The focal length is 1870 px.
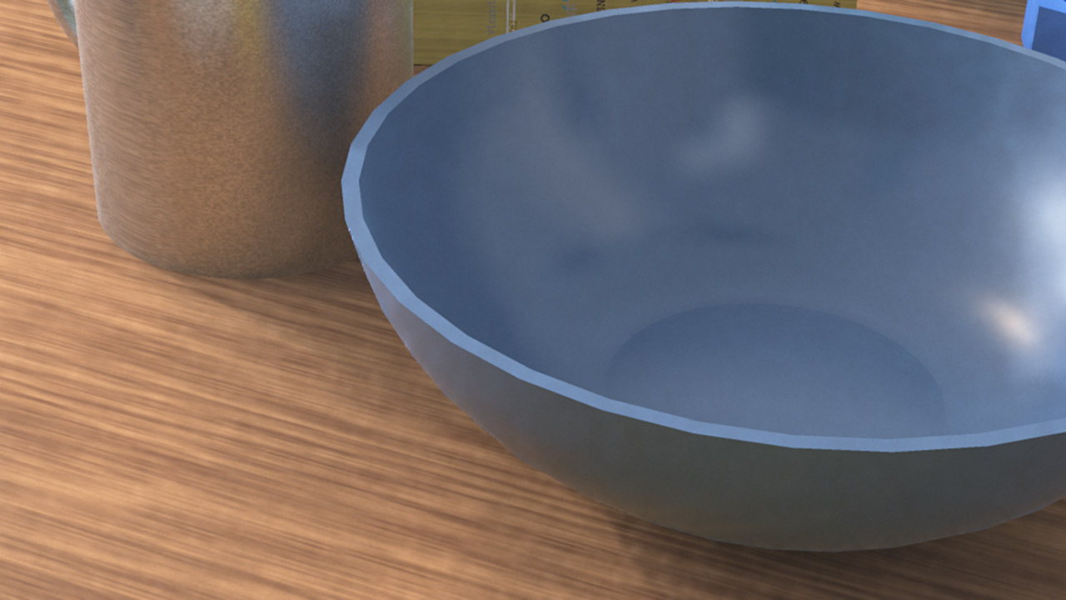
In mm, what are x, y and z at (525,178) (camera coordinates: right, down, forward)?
(-2, -24, 378)

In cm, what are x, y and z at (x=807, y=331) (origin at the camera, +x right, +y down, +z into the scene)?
(5.4, 0.6, 37.0)

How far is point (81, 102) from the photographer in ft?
1.503

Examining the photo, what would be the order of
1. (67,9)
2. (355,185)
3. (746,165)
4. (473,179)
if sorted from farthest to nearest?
(67,9), (746,165), (473,179), (355,185)

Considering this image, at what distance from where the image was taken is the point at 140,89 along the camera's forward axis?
37.2 centimetres

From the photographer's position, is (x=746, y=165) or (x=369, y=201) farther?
(x=746, y=165)

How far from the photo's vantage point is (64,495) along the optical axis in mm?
327

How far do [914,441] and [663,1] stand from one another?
228mm

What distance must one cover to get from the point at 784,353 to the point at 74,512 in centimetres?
13.7

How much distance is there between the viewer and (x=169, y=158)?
1.237ft

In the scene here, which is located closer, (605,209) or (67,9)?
(605,209)

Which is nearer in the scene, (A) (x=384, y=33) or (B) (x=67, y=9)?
(A) (x=384, y=33)

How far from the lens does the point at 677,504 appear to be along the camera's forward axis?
280 mm

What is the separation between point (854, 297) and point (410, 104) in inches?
3.91

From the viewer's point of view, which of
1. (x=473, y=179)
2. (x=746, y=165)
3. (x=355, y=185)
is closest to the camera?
(x=355, y=185)

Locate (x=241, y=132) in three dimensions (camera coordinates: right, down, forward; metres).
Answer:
(-0.058, -0.033, 0.372)

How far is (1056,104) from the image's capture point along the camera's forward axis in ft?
1.219

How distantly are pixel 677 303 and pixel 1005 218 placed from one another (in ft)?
0.223

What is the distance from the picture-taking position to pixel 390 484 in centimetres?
33.2

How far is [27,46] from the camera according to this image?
0.485 m

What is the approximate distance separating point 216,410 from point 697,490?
113 mm

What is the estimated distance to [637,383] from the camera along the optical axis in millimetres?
353
